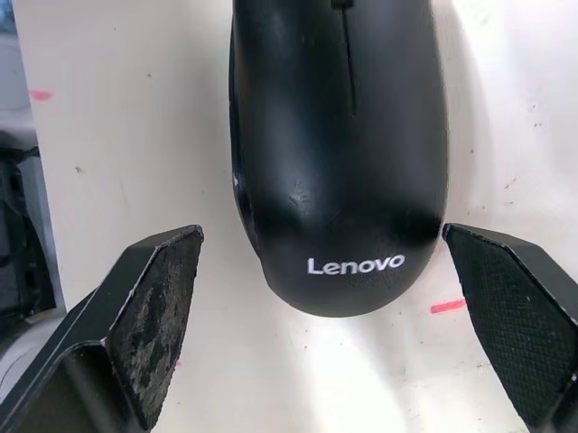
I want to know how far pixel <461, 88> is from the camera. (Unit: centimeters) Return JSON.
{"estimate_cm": 12.5}
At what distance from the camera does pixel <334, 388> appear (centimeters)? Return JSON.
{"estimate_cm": 12.8}
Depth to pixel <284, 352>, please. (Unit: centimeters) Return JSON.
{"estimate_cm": 13.0}
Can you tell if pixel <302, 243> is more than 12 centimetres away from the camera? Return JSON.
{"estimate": false}
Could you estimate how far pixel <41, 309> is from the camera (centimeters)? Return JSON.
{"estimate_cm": 33.6}
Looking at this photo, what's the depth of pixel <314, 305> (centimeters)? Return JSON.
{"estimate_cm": 10.0}
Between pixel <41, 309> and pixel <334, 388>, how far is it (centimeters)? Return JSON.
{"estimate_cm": 33.2}
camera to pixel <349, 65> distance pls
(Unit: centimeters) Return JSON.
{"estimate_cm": 9.0}
